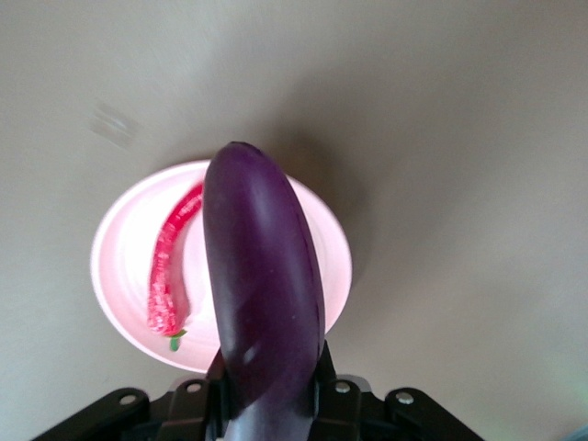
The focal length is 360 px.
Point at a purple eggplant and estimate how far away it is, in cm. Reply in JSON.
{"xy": [258, 239], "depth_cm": 10.8}
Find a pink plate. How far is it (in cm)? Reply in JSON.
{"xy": [125, 238], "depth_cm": 26.4}
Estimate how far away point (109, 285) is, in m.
0.273
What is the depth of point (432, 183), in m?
0.284
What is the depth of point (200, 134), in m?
0.251
